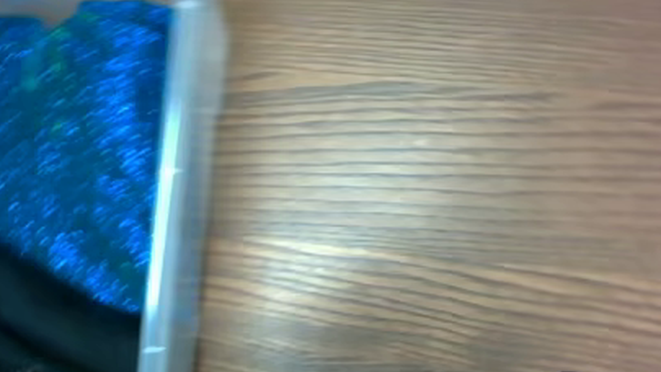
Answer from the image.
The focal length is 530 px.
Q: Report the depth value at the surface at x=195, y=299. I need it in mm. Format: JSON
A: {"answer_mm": 346}
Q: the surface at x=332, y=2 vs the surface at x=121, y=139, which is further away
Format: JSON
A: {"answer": "surface at x=332, y=2"}
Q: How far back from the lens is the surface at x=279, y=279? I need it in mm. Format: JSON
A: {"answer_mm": 364}
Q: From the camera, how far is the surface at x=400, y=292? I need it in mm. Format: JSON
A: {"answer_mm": 361}
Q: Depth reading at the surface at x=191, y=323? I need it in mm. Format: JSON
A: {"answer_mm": 343}
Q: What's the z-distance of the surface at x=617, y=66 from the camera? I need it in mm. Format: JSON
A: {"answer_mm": 378}
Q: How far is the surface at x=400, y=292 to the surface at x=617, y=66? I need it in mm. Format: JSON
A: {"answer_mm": 215}
